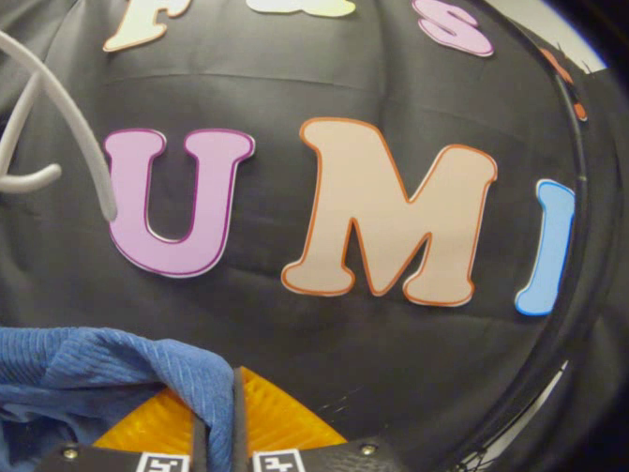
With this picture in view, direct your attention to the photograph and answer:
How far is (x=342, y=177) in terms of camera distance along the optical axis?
450mm

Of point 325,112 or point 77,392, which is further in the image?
point 325,112

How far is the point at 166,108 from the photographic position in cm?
45.3

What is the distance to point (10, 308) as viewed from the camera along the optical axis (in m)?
0.428

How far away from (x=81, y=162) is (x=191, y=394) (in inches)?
23.91

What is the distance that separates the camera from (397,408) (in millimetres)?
495

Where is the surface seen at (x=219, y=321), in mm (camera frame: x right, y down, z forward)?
(-155, 166, 472)

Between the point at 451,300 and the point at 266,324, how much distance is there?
13.20 inches

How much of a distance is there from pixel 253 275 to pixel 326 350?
0.642 feet

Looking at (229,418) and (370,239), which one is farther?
(370,239)

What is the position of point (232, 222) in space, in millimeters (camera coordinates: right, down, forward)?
(-129, -24, 462)

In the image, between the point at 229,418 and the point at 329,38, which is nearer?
the point at 229,418

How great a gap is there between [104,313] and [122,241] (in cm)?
17.5

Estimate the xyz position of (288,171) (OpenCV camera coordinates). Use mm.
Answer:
(-37, -114, 458)

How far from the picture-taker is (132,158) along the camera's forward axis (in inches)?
17.79

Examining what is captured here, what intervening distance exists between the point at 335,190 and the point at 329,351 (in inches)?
11.77

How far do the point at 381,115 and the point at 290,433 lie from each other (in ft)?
1.646

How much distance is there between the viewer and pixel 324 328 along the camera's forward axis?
18.97 inches

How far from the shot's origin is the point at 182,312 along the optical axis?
0.468m

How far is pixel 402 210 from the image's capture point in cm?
46.4

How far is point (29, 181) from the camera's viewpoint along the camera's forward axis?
7.9cm
